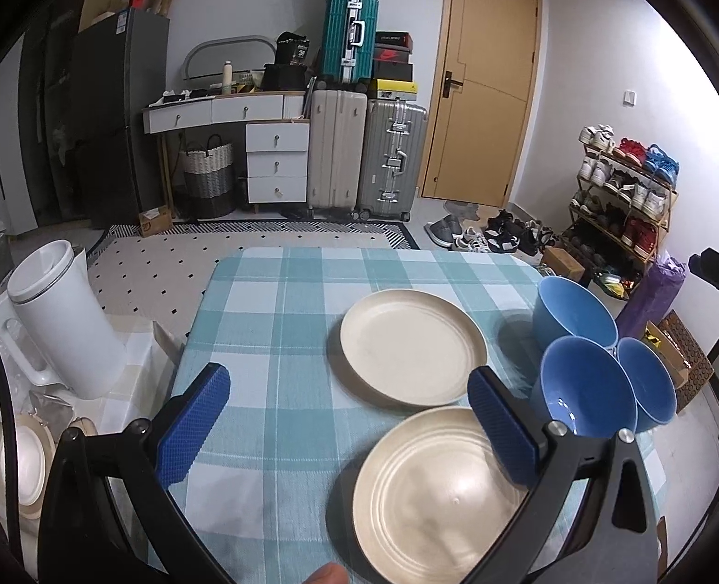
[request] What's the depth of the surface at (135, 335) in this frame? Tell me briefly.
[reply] Approximately 0.51m.
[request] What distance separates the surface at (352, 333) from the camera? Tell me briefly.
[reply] Maybe 0.47m.
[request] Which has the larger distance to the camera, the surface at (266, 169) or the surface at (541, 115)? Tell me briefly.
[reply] The surface at (541, 115) lies farther out.
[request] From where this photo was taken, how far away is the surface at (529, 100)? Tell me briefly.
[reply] Somewhere near 2.12m.
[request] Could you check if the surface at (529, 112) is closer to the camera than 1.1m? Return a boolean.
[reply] False
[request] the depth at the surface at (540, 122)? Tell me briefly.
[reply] Maybe 2.24m.
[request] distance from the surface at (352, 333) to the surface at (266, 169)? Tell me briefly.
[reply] Best guess: 1.79m.
